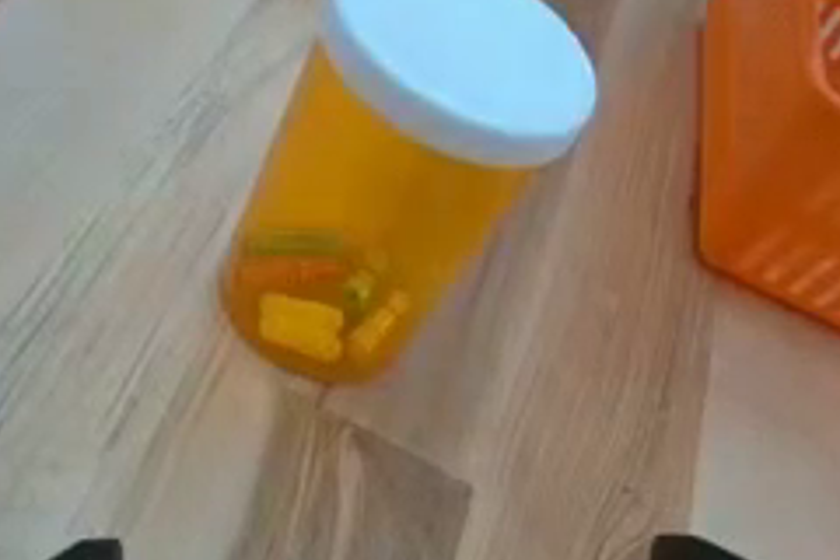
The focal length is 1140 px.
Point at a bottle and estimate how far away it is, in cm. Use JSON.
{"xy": [397, 162], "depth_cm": 17.0}
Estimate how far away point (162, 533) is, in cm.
18.1
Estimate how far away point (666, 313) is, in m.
0.26
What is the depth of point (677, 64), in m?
0.34
